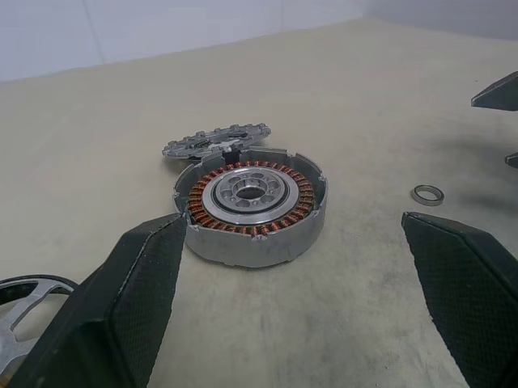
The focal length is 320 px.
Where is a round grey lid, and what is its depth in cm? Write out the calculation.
Location: (235, 137)
Endpoints: (163, 154), (269, 128)
Apparent size = sqrt((269 - 163)^2 + (154 - 128)^2) = 109 px
Physical size ≈ 8.8 cm
Depth = focal length * physical size / apparent size = 320 * 8.8 / 109 = 25.8 cm
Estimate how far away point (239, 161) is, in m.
0.228
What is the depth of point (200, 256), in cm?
18.1
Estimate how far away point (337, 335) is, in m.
0.142
